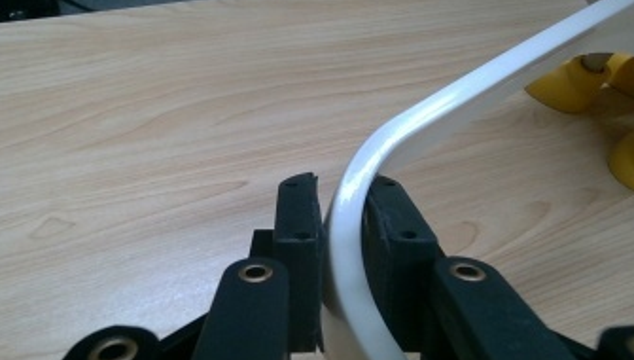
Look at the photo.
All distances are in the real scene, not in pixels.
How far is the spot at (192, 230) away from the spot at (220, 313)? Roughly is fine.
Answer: 16 cm
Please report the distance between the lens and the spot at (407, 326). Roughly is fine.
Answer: 8 cm
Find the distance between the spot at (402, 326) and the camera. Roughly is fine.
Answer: 8 cm
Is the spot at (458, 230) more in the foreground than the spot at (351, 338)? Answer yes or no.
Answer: no
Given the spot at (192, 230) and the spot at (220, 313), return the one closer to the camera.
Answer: the spot at (220, 313)
